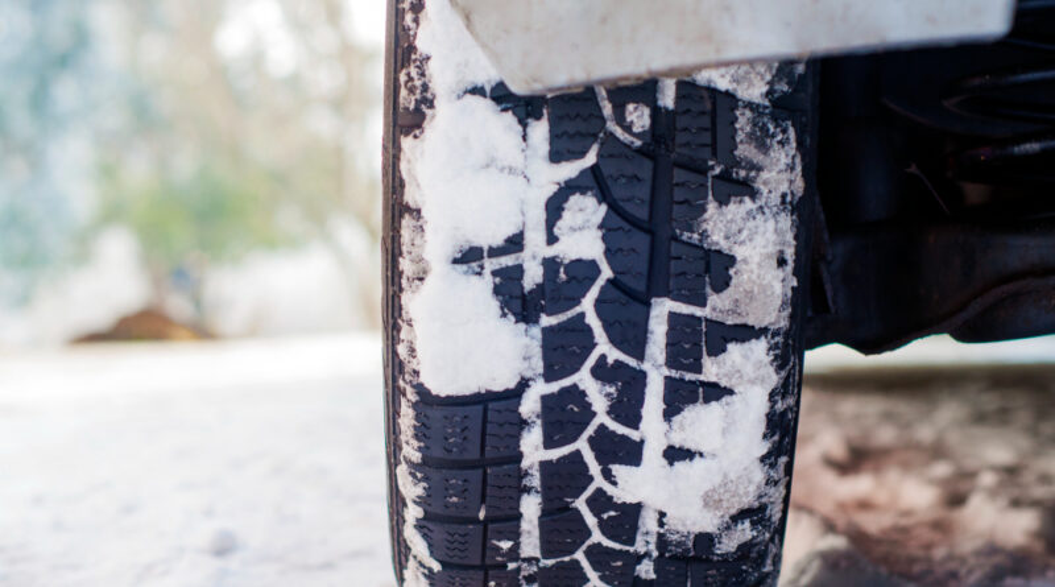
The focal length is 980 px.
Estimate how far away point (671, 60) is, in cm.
38.1
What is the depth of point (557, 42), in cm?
39.1
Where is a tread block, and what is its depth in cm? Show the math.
Location: (627, 251)
Opposite edges: (609, 209), (642, 290)
Apparent size = sqrt((642 - 609)^2 + (290 - 209)^2) = 87 px
Actual size ≈ 4.0 cm
Depth = focal length * actual size / apparent size = 980 * 4.0 / 87 = 45.1 cm
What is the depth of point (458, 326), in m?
0.453
